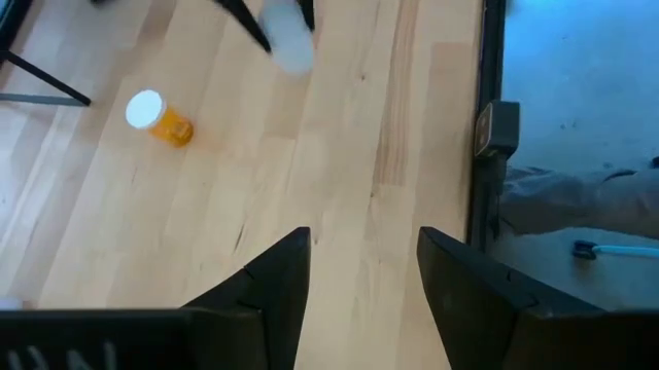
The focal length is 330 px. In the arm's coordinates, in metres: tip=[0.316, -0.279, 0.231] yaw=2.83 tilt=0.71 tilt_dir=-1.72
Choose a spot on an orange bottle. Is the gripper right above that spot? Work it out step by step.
Orange bottle: pixel (151, 116)
Where the gripper would land: (376, 287)
Error right in the image ≈ -0.235 m
Error up in the image ≈ 0.179 m
Image right, in the arm's axes = (cos(yaw), sin(yaw)) = (cos(2.83), sin(2.83)) = (-0.952, 0.307)
Image up, in the arm's axes = (-sin(yaw), cos(yaw)) = (-0.307, -0.952)
Move = error right × image right + error up × image up = -0.235 × (-0.952, 0.307) + 0.179 × (-0.307, -0.952) = (0.169, -0.243) m
New position = tip + move = (0.316, -0.279) + (0.169, -0.243) = (0.485, -0.522) m
Length of the move = √(0.169² + (-0.243)²) = 0.296 m
Lined up (within 0.02 m)? 0.296 ≥ 0.02, so no
